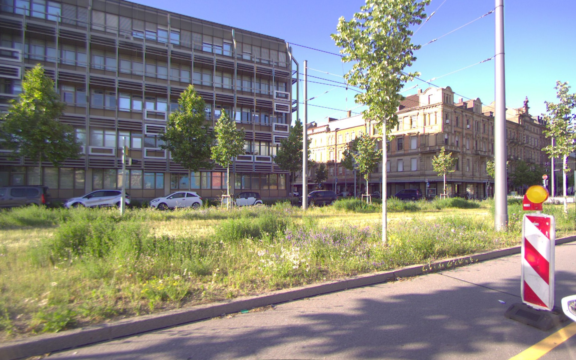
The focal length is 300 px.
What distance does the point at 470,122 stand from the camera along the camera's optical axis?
58.3m

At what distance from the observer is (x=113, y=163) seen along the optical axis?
30613 mm

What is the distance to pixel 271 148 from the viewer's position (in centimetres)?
3815

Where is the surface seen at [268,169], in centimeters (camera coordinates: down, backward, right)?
(-155, -3905, -288)

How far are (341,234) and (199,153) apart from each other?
68.0 feet

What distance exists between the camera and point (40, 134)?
20619 millimetres

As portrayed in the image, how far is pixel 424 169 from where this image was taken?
53825mm

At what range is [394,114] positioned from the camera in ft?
22.7

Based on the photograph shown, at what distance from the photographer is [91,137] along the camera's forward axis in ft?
101

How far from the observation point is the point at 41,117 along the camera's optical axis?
20.7m

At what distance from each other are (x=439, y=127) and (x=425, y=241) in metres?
52.1

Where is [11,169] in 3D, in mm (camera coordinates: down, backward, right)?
(-1178, -28047, -26424)

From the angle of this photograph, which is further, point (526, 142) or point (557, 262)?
point (526, 142)

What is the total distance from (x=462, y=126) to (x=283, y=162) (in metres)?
43.1

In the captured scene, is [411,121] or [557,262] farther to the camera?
[411,121]

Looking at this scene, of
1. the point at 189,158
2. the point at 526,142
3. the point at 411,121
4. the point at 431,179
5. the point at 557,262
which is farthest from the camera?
the point at 526,142

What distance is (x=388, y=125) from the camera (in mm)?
6966

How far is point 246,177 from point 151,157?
14.5 meters

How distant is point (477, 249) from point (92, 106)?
117 ft

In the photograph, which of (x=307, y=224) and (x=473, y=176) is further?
(x=473, y=176)

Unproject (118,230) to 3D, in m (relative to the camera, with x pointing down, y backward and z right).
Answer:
(0.93, -5.93, -3.44)

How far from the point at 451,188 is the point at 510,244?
5195 cm

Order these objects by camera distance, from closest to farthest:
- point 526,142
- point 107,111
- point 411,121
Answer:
point 107,111 < point 411,121 < point 526,142
